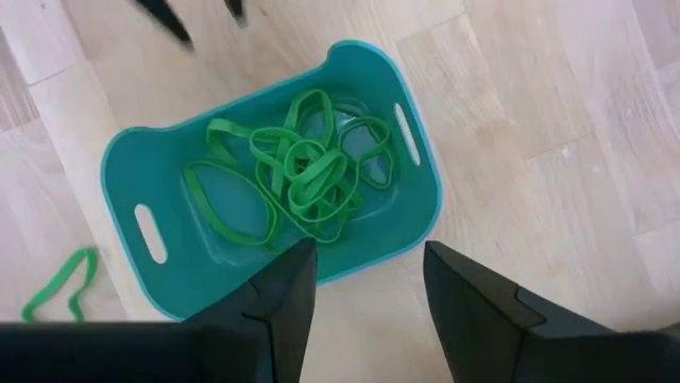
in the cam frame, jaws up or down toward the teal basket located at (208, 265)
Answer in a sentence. In the wrist camera image, pointing straight at the teal basket requires the gripper to move down.
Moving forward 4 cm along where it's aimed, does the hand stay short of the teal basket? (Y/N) Y
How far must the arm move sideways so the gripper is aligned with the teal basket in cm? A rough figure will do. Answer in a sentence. The lateral offset of the teal basket from the gripper fingertips is 9 cm to the left.
